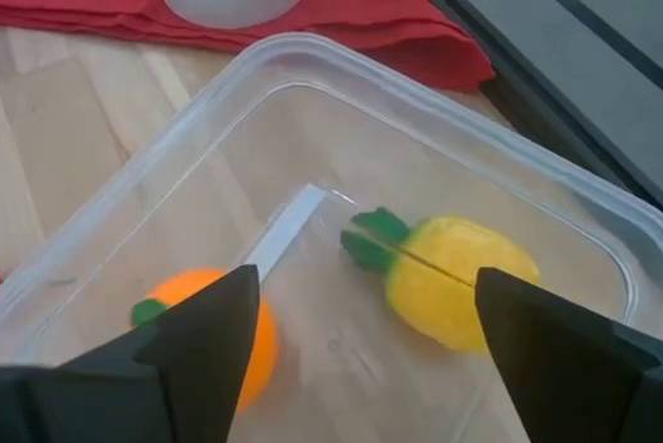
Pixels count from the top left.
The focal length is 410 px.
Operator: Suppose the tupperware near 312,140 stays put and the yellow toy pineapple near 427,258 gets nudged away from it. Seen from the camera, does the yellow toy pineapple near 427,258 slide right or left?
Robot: Right.
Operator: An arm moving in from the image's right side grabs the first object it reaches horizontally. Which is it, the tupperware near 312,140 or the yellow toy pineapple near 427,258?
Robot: The yellow toy pineapple.
